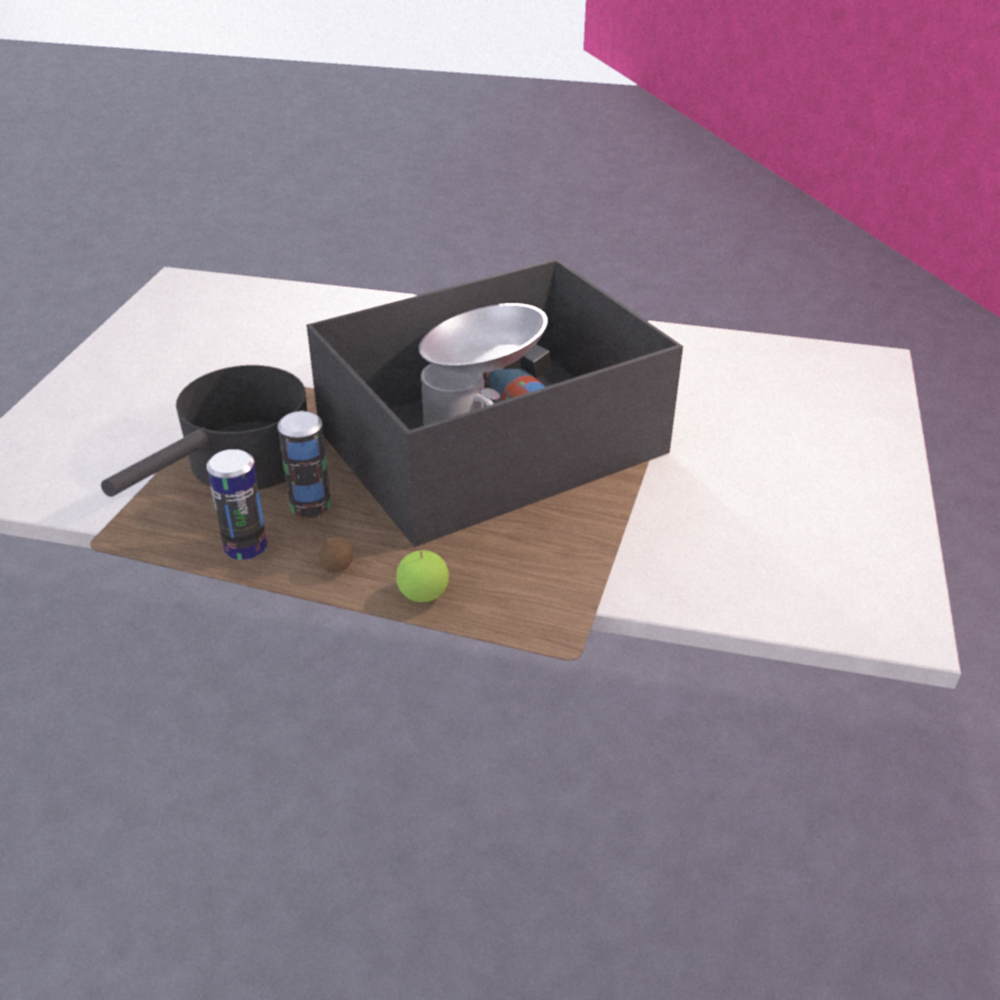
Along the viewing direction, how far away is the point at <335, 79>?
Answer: approximately 5.43 meters
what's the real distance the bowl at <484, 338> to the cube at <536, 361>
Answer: approximately 0.08 meters
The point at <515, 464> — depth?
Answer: approximately 1.33 meters
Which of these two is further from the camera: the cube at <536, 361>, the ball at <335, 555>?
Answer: the cube
